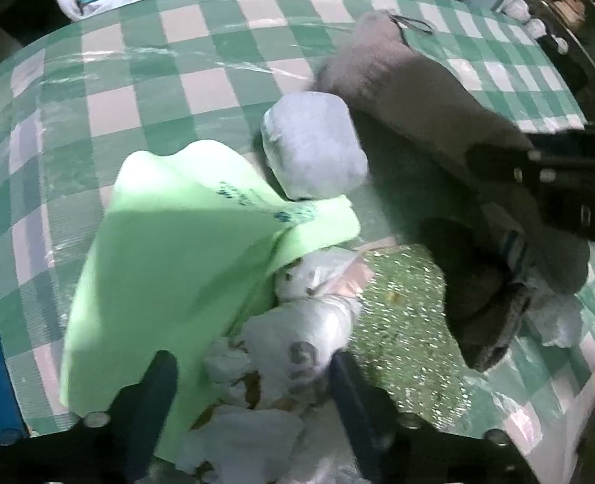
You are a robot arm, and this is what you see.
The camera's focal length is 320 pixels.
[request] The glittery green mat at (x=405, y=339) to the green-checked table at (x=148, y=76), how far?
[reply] Roughly 213 mm.
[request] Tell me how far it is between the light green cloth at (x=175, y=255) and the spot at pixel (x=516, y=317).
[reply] Roughly 167 mm.
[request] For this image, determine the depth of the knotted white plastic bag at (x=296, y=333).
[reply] Roughly 109 mm.
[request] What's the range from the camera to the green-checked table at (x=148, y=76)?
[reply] Roughly 168 mm.
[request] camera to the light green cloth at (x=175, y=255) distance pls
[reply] Roughly 125 mm.
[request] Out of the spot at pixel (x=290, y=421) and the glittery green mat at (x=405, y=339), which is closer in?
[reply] The spot at pixel (x=290, y=421).
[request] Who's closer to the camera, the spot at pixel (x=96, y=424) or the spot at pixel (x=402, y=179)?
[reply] The spot at pixel (x=96, y=424).
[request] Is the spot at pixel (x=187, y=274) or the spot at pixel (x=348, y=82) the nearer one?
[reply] The spot at pixel (x=187, y=274).
